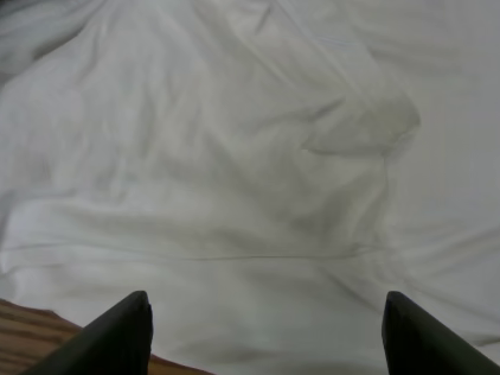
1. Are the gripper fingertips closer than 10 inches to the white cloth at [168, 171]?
Yes
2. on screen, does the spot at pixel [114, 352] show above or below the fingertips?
Below
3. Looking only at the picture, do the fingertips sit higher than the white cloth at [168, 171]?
No
